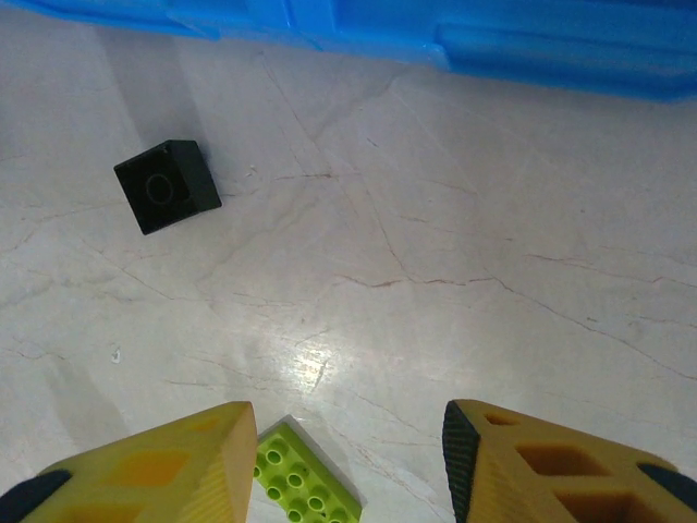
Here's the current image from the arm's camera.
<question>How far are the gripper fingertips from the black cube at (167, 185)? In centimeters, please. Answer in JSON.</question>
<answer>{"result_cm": 13.4}</answer>
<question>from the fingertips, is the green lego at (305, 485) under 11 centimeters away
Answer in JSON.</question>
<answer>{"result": false}</answer>
